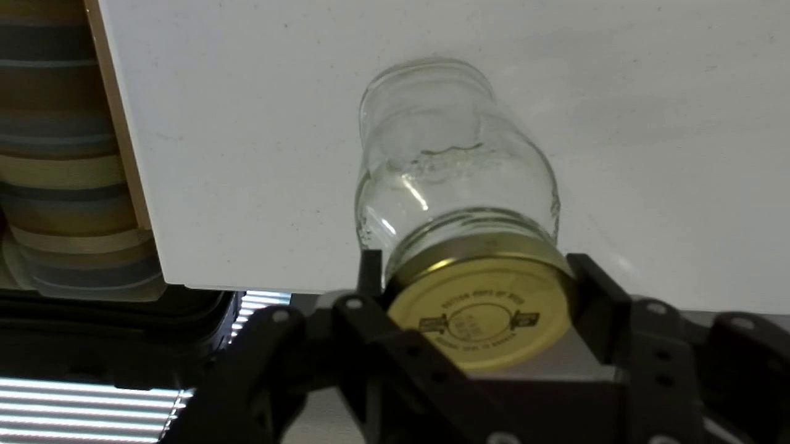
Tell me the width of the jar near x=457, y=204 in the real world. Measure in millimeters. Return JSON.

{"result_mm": 80}

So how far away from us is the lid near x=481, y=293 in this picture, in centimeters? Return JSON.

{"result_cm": 14.2}

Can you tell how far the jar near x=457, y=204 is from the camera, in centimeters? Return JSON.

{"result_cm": 15.5}

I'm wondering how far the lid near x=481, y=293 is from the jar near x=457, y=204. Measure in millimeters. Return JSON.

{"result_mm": 32}

